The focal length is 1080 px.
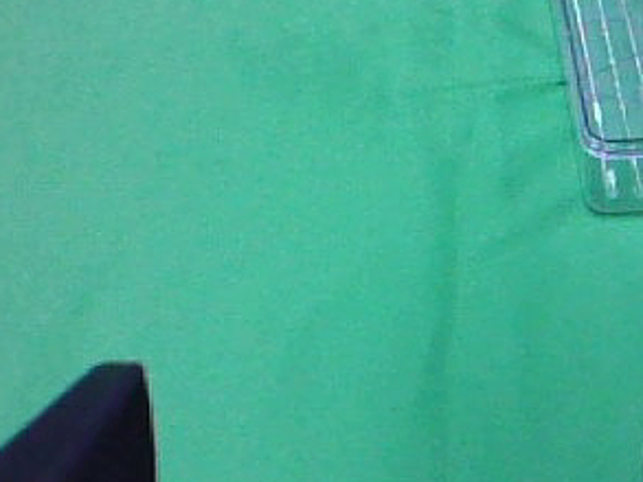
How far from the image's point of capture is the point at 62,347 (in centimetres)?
42.3

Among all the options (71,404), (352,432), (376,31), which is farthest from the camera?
(376,31)

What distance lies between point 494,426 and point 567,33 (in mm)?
162

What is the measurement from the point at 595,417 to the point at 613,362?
0.023m

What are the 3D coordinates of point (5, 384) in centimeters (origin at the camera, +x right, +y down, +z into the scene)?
(-11.6, 5.2, 41.7)

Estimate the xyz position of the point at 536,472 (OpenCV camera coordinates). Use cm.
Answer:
(7.4, 7.9, 37.4)

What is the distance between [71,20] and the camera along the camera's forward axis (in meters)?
0.532

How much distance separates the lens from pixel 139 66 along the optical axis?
0.509 meters

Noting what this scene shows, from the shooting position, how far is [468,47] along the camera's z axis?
1.629 ft

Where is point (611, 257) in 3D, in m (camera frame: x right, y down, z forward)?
(0.114, 0.007, 0.421)

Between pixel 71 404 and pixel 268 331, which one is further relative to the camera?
pixel 268 331

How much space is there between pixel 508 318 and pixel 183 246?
0.440 feet

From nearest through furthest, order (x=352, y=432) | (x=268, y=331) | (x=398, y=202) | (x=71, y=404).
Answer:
(x=71, y=404), (x=352, y=432), (x=268, y=331), (x=398, y=202)

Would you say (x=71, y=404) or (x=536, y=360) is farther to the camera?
(x=536, y=360)

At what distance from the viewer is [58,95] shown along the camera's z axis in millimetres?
503

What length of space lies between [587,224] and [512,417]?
0.297ft

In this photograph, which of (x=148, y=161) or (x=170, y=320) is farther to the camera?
(x=148, y=161)

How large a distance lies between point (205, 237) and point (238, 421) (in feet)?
0.276

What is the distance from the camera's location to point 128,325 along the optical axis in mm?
426

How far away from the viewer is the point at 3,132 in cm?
49.2

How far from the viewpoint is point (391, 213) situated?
44.5 cm

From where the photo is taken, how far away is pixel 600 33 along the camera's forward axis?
1.620 ft

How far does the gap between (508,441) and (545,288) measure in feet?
0.215
